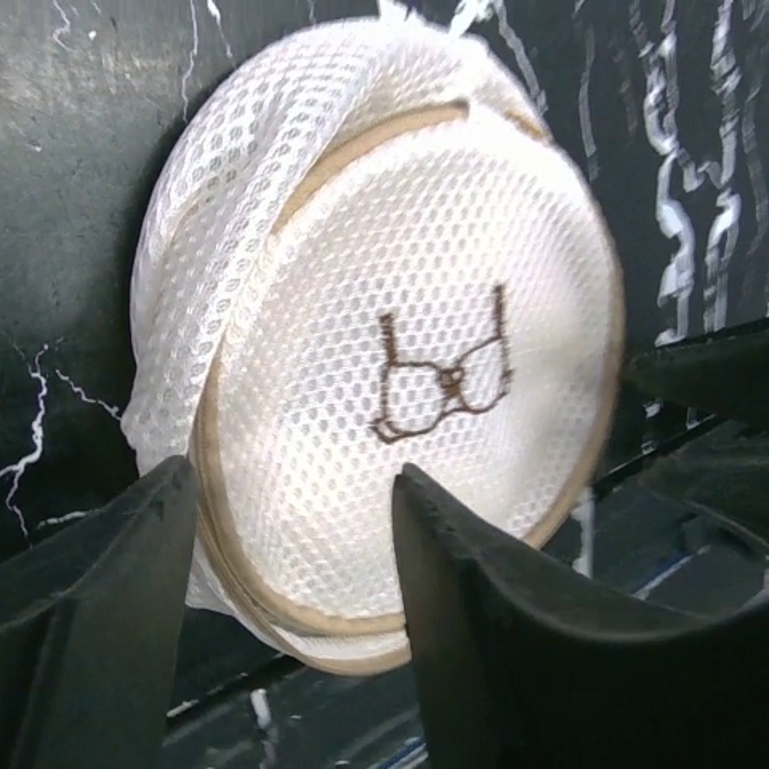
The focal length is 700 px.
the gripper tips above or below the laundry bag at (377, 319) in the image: below
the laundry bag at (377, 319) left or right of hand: right
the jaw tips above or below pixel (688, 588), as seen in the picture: above
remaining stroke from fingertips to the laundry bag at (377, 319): 5.6 centimeters
